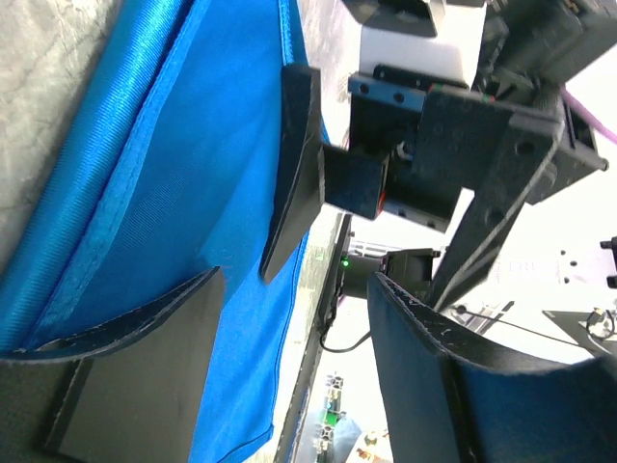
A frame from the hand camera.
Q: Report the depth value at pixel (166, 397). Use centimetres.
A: 9.5cm
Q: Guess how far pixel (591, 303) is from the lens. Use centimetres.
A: 41.4cm
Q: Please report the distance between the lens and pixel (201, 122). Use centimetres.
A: 12.8cm
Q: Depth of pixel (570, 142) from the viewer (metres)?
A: 0.258m
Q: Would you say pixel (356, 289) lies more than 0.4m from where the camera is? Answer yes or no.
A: Yes
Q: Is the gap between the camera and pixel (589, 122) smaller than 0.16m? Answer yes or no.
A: No
